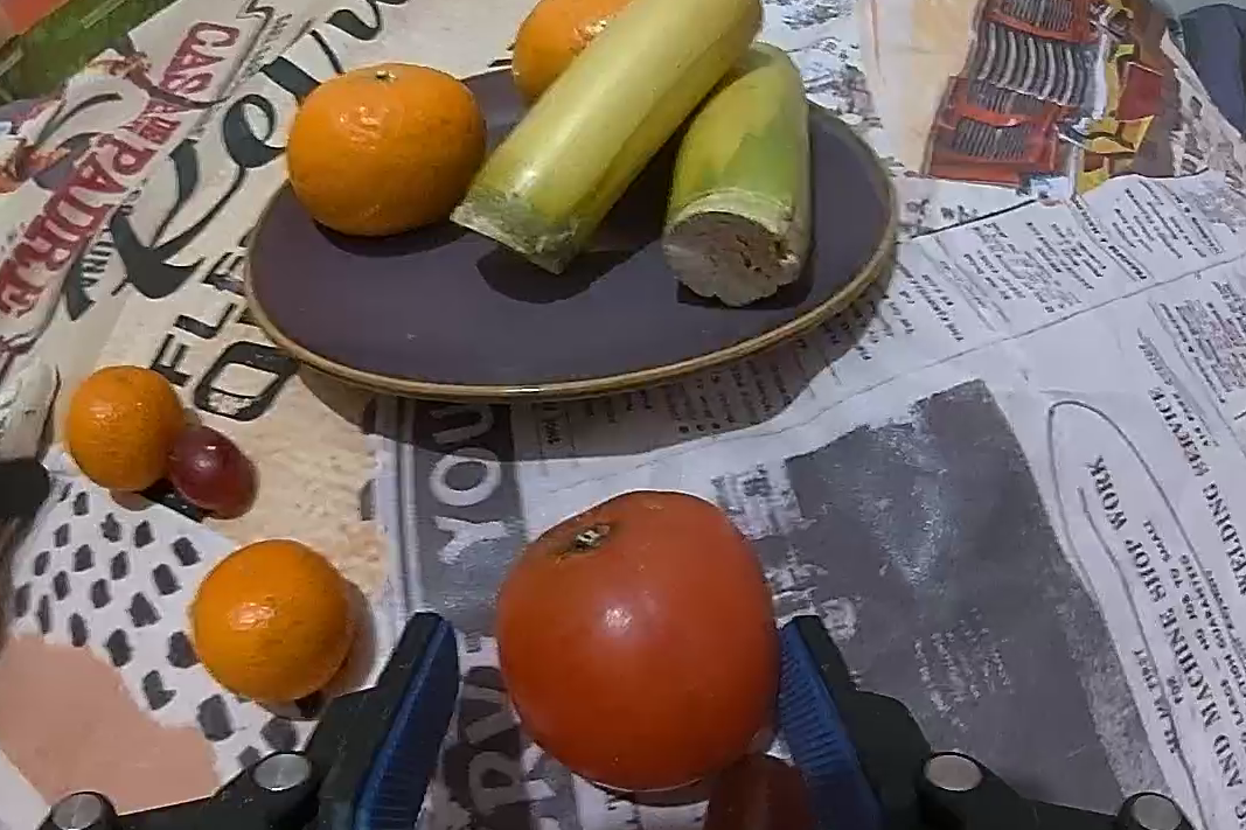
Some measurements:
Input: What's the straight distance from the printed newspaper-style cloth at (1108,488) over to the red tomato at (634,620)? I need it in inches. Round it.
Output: Straight line: 5 inches.
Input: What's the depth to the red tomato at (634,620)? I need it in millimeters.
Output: Roughly 97 millimeters.
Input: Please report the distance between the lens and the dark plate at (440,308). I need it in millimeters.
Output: 190 millimeters from the camera.
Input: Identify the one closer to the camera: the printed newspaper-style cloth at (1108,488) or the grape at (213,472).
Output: The printed newspaper-style cloth sits closer.
